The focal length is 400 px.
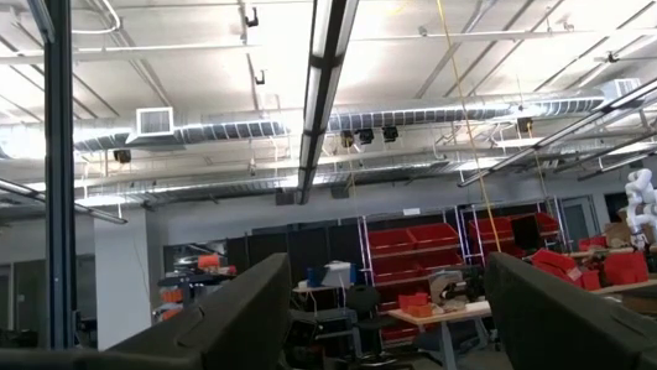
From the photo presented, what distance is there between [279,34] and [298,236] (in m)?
2.329

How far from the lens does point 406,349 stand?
385.7 cm

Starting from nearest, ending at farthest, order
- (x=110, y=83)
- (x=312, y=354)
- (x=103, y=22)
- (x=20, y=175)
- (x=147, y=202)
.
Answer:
(x=312, y=354)
(x=103, y=22)
(x=110, y=83)
(x=20, y=175)
(x=147, y=202)

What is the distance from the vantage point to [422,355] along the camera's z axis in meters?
3.850

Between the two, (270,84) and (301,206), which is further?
(301,206)

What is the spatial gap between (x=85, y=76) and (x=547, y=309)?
4.233m

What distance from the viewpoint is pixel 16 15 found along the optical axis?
288.9cm

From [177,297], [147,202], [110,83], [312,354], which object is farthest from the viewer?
[147,202]

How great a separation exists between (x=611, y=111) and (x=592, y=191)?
1.131 m

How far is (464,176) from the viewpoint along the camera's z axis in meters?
5.074

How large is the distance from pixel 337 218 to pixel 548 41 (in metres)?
2.931

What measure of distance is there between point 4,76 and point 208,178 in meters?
2.067

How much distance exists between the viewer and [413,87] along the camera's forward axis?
415.1 centimetres

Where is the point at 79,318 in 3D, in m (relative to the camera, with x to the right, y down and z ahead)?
(-0.437, 0.235, 0.711)

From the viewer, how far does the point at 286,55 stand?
3.516 m

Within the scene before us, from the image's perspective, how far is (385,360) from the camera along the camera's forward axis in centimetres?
376.8

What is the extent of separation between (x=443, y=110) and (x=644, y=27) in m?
1.900

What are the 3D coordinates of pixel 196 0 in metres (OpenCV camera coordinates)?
(-0.928, -1.297, 2.902)

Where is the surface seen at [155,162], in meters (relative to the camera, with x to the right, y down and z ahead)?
(-1.982, -0.252, 4.695)

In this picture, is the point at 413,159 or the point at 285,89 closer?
the point at 285,89

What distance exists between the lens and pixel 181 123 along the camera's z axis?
3988 millimetres

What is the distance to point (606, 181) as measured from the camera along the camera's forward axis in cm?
507.2

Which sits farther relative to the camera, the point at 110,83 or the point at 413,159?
the point at 413,159
